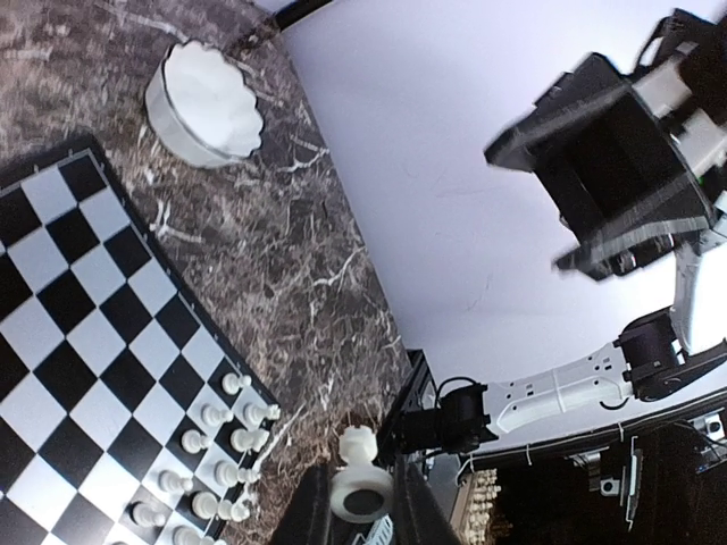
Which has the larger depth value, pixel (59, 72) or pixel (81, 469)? Pixel (59, 72).
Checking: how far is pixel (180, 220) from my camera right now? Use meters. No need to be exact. 0.32 meters or so.
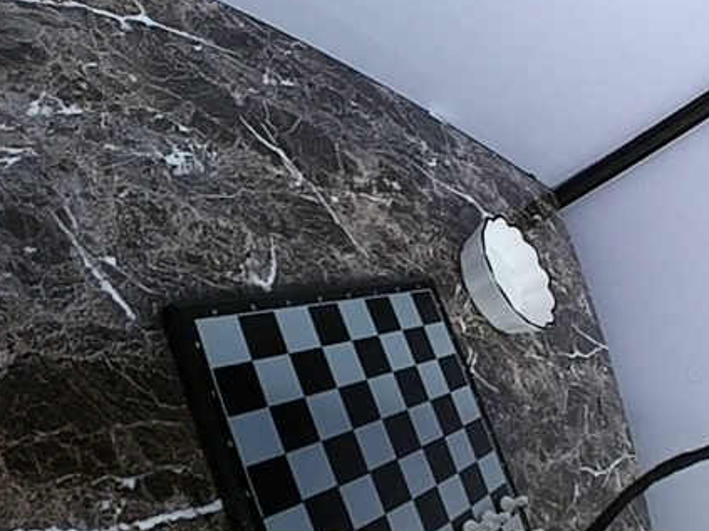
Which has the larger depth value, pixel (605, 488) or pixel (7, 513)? Pixel (605, 488).
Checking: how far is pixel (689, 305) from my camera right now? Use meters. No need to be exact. 0.82 meters or so.
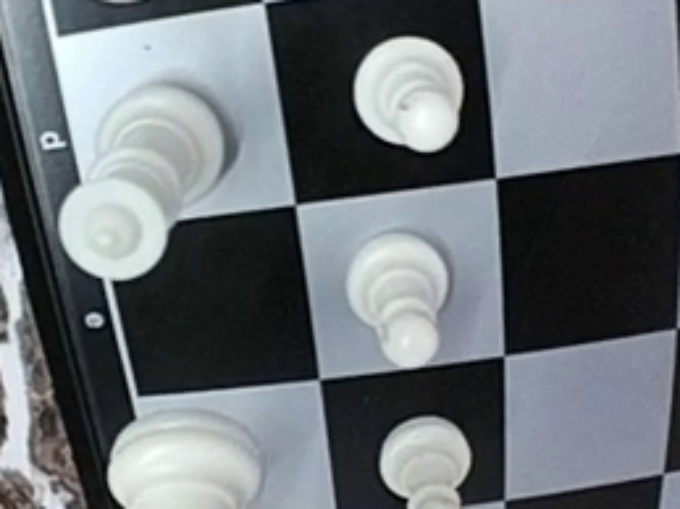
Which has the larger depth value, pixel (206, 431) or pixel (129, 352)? Pixel (129, 352).
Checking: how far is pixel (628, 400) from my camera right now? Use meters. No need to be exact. 0.16 meters or so.
